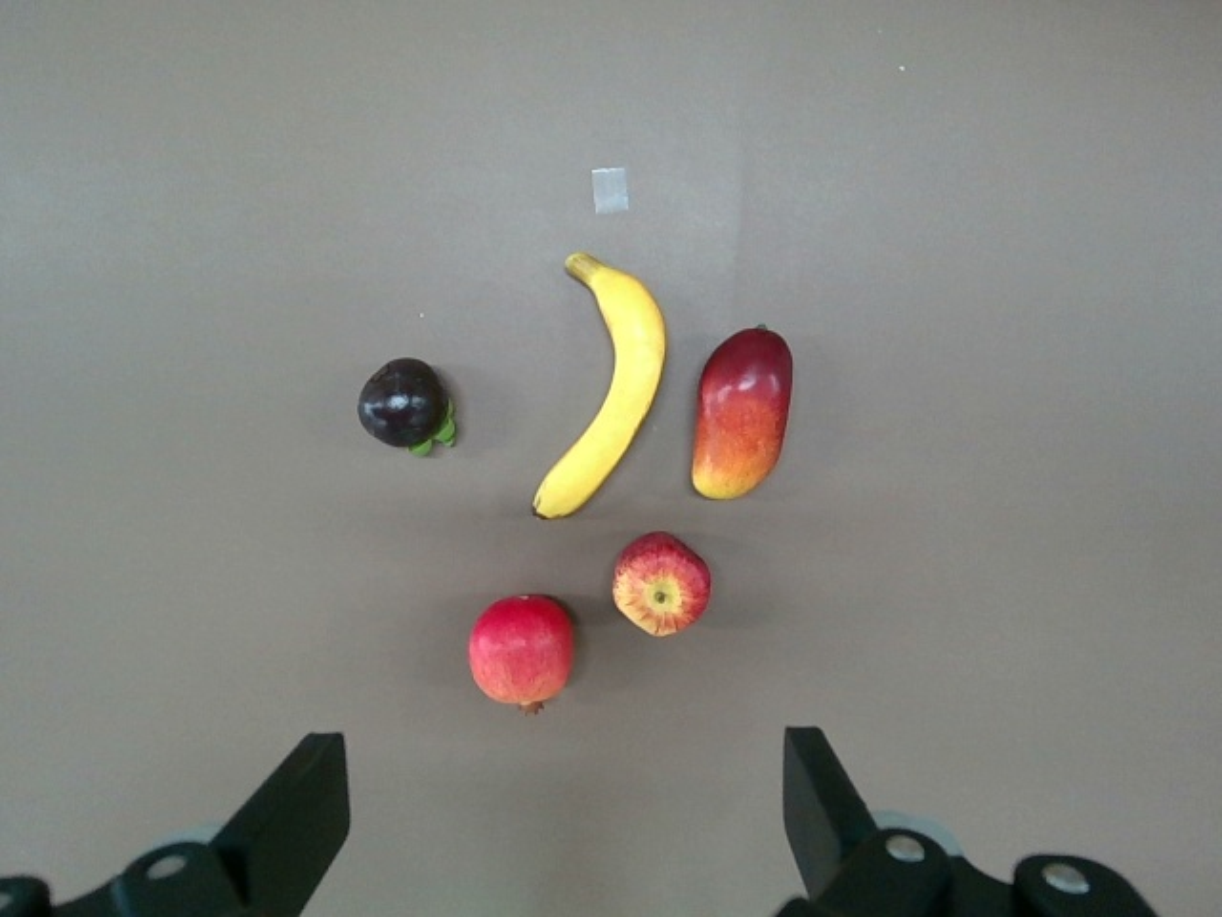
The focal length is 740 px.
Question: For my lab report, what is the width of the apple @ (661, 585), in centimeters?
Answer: around 6.7 cm

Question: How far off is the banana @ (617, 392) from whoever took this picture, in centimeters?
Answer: around 51.5 cm

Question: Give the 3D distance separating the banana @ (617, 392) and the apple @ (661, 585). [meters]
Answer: around 0.136 m

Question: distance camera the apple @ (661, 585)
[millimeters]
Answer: around 508 mm

